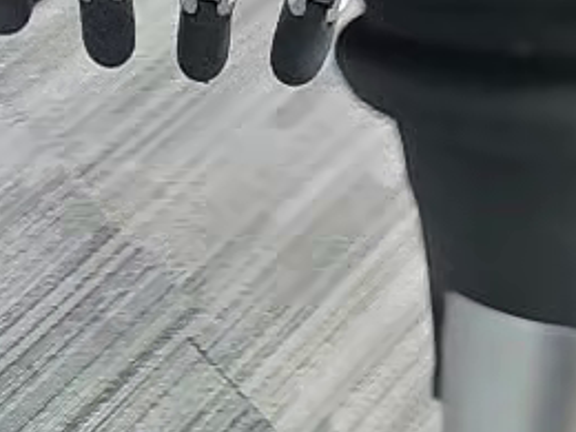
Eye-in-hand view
Is the point at (470,224) less than 100 millimetres out from the lens?

yes

In this picture, how far from the camera is the point at (191,87)? In millimetres, please.

688

Say which is more distant from the camera: the point at (116,85) or the point at (9,399).

point at (116,85)

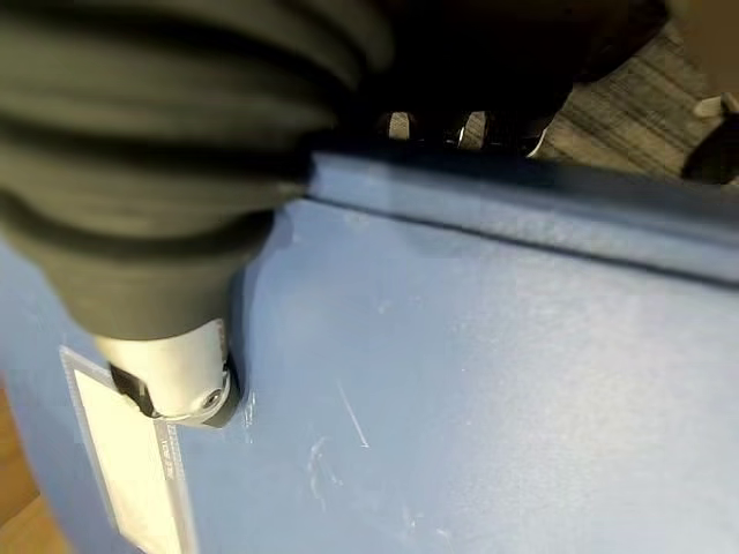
Is the point at (293,241) less than 60 millimetres out from the lens?

no

In this picture, how far from the camera is the point at (251,454)? In millimetres, please.

131

Say which is more distant from the camera: the point at (454,165) or the point at (425,479).

point at (425,479)

